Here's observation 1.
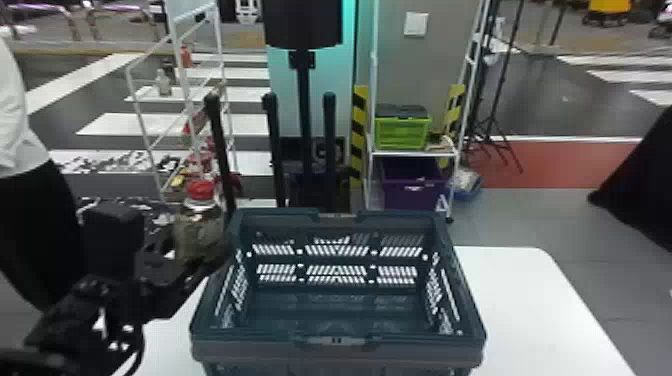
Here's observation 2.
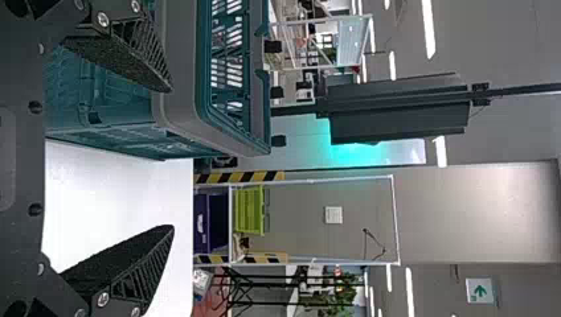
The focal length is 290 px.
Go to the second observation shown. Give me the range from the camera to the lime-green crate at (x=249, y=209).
1.99 m

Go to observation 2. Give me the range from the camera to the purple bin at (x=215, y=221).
1.99 m

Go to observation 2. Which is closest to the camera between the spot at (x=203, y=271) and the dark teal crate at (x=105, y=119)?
the dark teal crate at (x=105, y=119)

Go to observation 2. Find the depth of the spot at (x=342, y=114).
1.55 m

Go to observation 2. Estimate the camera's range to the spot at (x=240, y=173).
2.34 m

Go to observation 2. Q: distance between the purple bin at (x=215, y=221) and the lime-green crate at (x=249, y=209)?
0.25 m

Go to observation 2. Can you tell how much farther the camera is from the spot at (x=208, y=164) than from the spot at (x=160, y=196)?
1.91 m

